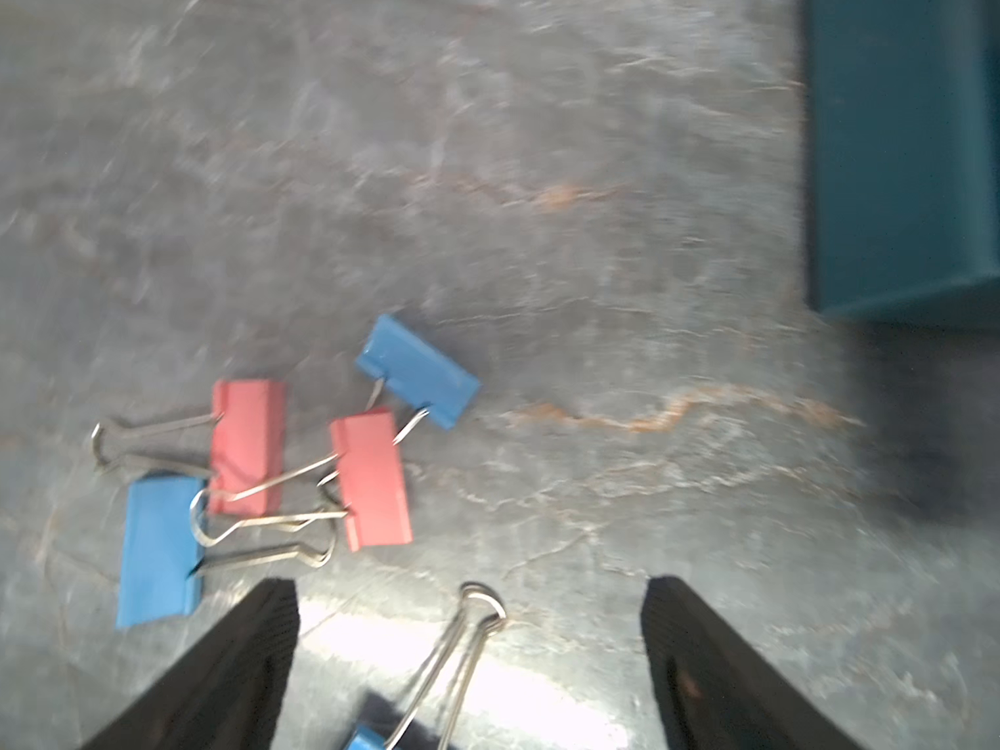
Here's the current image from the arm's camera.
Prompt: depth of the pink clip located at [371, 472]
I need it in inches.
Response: Maybe 7.0 inches.

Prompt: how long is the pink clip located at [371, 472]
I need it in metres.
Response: Roughly 0.051 metres.

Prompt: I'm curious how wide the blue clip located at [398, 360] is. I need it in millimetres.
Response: I'd say 27 millimetres.

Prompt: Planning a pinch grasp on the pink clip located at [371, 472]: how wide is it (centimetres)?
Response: Just about 2.7 centimetres.

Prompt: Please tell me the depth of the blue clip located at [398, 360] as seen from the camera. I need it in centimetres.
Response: Depth: 19.3 centimetres.

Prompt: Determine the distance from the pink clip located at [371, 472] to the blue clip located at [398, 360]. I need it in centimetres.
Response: 4.5 centimetres

